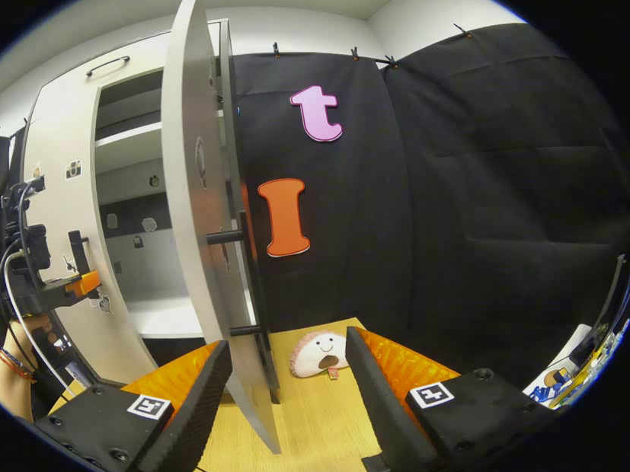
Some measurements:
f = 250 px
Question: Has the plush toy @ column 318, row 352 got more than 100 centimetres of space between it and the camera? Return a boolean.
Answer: false

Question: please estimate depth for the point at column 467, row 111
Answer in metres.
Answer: 0.760 metres

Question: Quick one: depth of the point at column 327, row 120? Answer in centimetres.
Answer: 96.8 centimetres

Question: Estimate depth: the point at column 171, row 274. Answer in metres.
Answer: 0.735 metres

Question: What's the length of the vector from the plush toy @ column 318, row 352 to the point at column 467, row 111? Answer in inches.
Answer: 47.7 inches

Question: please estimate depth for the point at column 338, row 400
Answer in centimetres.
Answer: 59.6 centimetres

